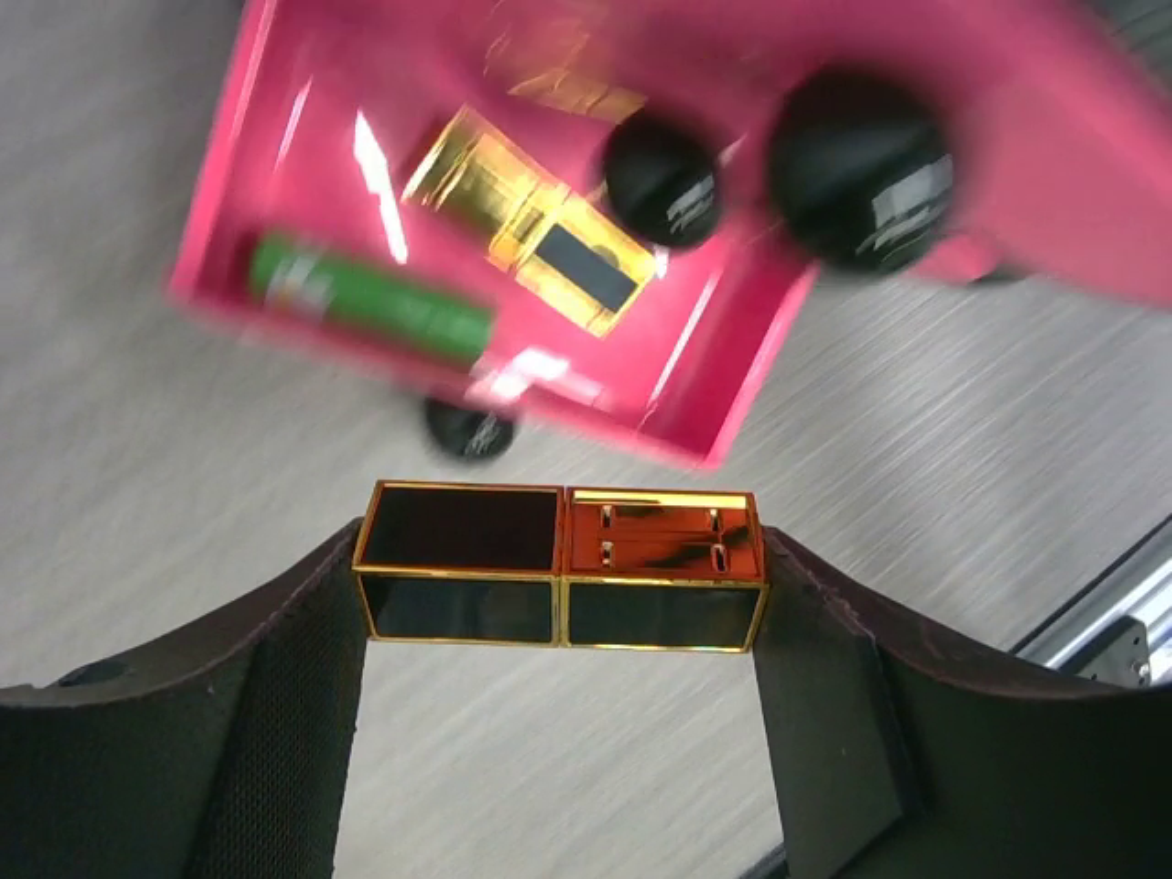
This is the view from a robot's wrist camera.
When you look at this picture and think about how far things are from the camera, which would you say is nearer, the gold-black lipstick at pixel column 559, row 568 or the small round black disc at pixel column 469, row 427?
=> the gold-black lipstick
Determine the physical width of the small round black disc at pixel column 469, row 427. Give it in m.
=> 0.015 m
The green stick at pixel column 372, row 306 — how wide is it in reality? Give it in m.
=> 0.021 m
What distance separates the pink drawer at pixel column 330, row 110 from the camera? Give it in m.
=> 0.198 m
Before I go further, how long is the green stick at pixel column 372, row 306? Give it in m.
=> 0.068 m
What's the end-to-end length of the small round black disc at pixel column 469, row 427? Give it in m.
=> 0.026 m
